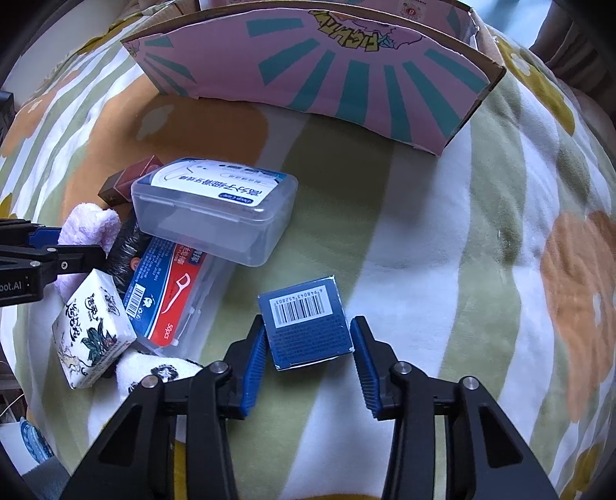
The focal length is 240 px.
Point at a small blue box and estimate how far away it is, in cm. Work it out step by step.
Position in the image: (308, 323)
Opposite edges: (295, 285), (315, 363)
Span in the image = √((315 - 295)² + (363 - 285)²) = 81 px
True span ≈ 3.7 cm
Distance from the camera = focal length × true span / span in the image = 240 × 3.7 / 81 = 11.0 cm
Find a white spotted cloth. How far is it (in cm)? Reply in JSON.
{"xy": [162, 369], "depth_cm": 9.0}
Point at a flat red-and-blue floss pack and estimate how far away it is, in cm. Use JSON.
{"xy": [166, 292], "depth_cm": 11.2}
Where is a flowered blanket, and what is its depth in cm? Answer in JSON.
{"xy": [424, 231], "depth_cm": 14.3}
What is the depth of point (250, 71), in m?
0.132
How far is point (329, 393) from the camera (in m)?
0.117
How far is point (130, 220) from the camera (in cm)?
13.4
